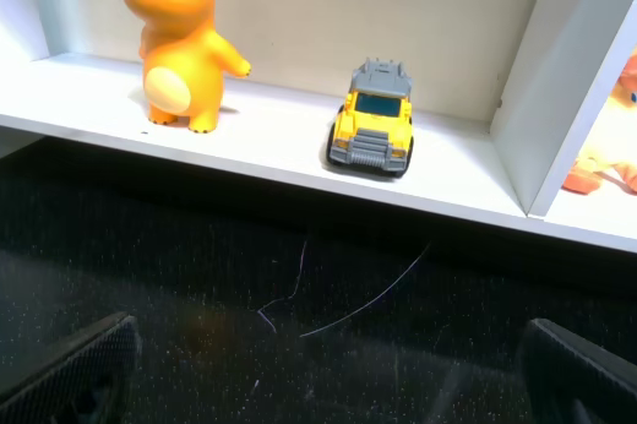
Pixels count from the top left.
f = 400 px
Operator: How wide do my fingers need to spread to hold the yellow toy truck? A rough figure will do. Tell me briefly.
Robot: The yellow toy truck has a width of 5 centimetres.
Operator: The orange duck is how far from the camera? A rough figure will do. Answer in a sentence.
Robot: Measured from the camera, the orange duck is 30 centimetres away.
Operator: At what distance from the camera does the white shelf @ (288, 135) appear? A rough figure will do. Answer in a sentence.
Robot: Looking through the camera, the white shelf is about 35 centimetres away.
